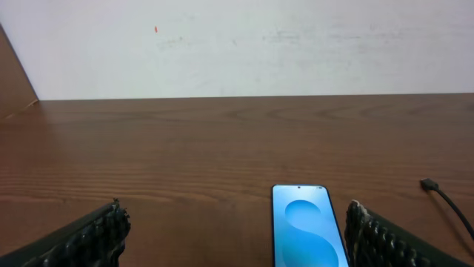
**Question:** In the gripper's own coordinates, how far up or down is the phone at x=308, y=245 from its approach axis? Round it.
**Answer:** down 6 inches

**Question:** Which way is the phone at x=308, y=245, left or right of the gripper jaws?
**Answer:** right

